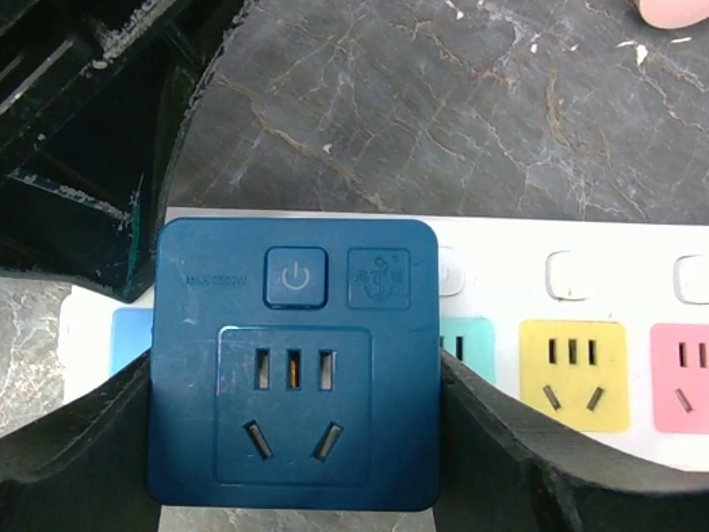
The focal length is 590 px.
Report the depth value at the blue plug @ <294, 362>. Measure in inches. 4.6in
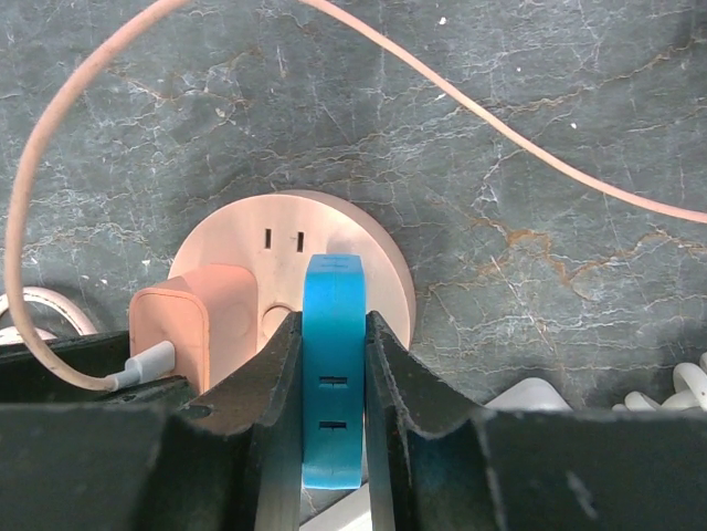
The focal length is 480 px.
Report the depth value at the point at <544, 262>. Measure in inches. 7.5in
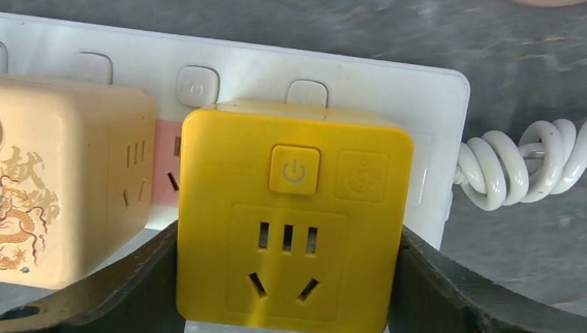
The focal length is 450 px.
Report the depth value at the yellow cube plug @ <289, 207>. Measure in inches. 4.5in
